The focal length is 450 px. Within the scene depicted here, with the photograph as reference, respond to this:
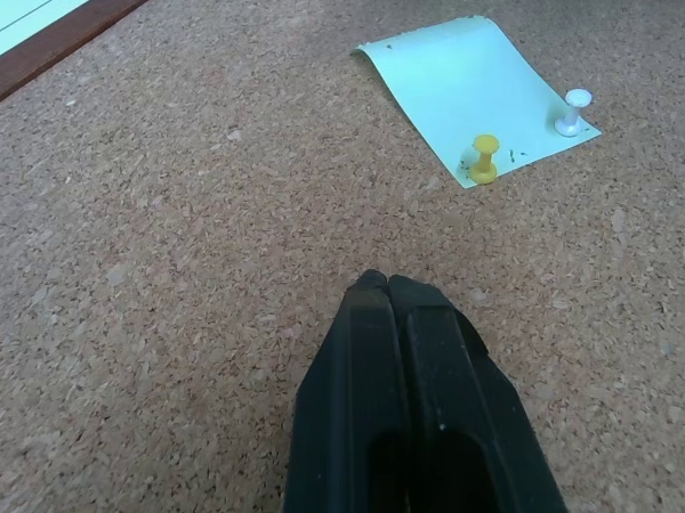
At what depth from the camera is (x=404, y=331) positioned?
7.1 cm

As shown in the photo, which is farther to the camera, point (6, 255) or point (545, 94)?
point (545, 94)

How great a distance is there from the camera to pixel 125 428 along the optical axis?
0.303 ft

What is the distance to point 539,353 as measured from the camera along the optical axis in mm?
99

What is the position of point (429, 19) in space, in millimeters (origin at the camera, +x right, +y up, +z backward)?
(34, 92, -173)

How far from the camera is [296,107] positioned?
14.4cm

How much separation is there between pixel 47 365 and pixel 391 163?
0.10 metres

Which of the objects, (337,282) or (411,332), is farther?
(337,282)

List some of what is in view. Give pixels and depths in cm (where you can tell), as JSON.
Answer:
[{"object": "white pushpin", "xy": [573, 111], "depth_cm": 13.3}, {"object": "green note", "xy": [474, 86]}, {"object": "yellow pushpin", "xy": [484, 159], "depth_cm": 12.1}]

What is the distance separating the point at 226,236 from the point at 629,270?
0.336ft

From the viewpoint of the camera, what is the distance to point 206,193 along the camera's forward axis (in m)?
0.12

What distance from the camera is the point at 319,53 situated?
0.526 ft

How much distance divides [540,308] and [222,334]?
7.4 centimetres

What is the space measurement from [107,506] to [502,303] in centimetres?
9.2

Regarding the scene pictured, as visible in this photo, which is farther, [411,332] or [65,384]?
[65,384]

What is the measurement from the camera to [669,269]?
0.11 metres

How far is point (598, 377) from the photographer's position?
9.6cm

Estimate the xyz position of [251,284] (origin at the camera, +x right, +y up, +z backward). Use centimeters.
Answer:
(-2.2, -0.7, -11.0)
